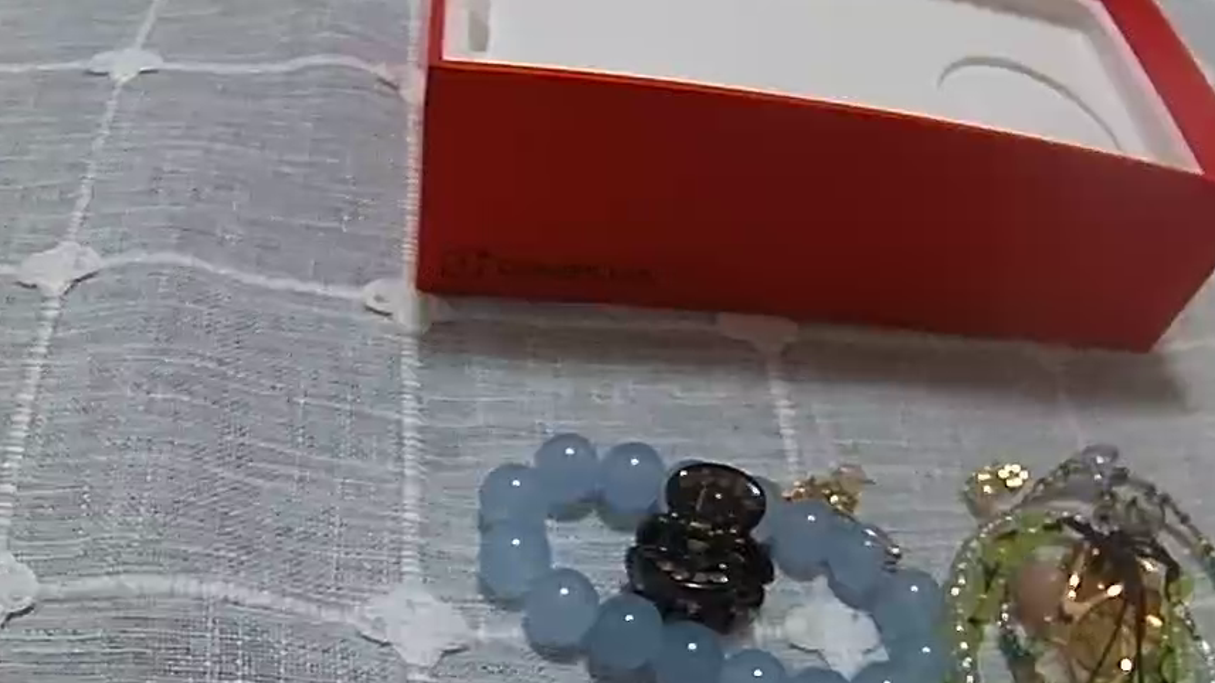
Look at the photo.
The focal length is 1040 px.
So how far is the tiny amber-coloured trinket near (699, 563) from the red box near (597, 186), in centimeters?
7.0 centimeters
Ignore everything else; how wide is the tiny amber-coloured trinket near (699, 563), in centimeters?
2.3 centimeters
